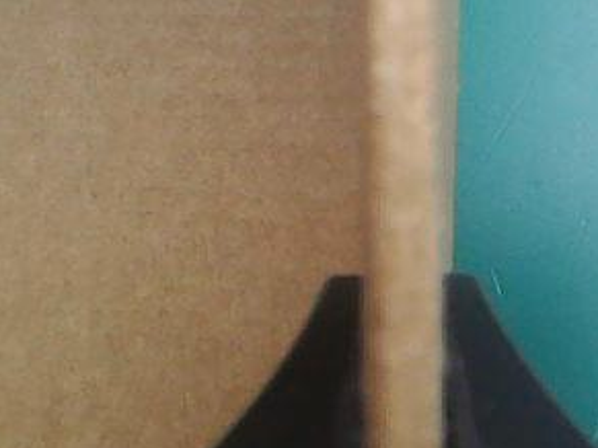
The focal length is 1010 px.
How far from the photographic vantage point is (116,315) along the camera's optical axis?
18.4 centimetres

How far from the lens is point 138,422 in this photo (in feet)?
0.607

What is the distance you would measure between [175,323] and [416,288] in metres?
0.107

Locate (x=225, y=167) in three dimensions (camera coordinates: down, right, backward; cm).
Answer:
(-1.0, -1.3, -17.7)

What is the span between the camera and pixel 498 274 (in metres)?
0.344

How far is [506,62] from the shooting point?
360mm

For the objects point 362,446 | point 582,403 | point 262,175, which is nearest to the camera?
point 362,446

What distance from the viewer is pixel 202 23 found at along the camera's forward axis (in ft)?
0.572

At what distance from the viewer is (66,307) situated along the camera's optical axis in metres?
0.185

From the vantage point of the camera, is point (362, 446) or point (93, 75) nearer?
point (362, 446)

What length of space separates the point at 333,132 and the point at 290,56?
15 millimetres

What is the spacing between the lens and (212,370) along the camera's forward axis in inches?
7.15

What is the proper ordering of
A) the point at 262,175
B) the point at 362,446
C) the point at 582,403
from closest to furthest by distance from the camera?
the point at 362,446 → the point at 262,175 → the point at 582,403

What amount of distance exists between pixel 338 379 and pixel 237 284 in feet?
0.278

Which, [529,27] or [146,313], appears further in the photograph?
[529,27]

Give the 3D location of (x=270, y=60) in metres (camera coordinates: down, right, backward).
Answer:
(-0.028, -0.005, -0.174)

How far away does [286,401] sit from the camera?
92 millimetres

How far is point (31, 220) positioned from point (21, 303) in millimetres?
14

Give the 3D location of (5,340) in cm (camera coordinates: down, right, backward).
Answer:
(1.9, -5.1, -18.8)

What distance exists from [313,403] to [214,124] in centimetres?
9.2

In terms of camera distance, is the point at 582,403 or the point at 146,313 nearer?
the point at 146,313

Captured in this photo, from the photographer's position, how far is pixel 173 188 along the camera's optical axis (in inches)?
7.05
